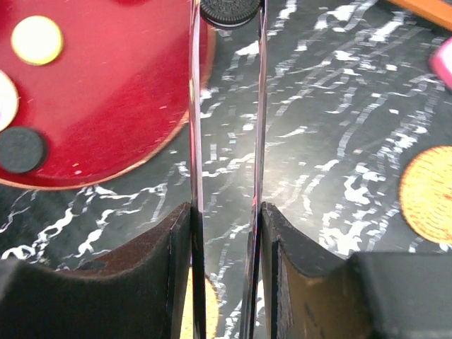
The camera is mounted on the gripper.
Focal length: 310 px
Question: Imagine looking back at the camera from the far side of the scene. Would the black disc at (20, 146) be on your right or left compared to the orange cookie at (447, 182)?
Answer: right

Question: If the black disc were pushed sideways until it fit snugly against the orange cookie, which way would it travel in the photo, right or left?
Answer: right

